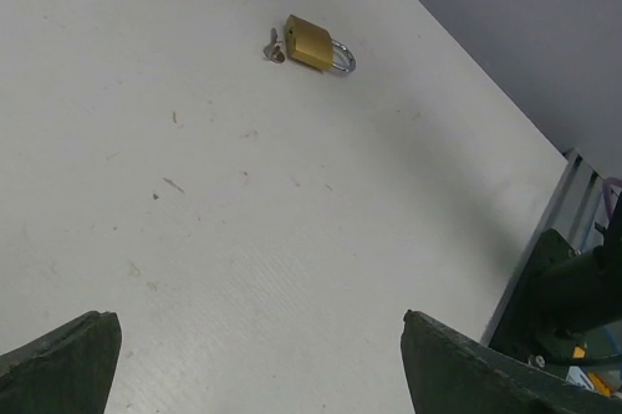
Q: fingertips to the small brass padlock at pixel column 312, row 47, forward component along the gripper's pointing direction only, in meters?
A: about 0.336 m
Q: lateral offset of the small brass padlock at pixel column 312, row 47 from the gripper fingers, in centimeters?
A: right by 4.5 cm
